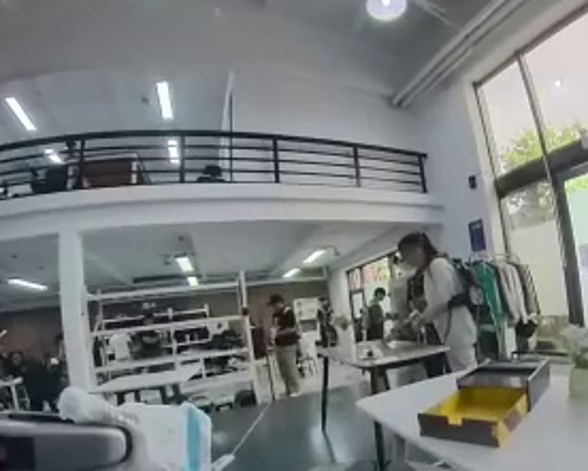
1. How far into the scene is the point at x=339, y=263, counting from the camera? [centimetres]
The camera is 711.1 cm from the point at x=339, y=263.
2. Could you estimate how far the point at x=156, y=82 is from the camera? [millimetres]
It's about 5570 mm away.
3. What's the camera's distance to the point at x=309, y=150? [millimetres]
I'd say 5030 mm.
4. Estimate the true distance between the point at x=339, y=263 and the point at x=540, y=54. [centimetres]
It's about 537.2 cm.
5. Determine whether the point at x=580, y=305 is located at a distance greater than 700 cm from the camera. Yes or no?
No
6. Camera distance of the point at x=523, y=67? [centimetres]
Its depth is about 370.5 cm.
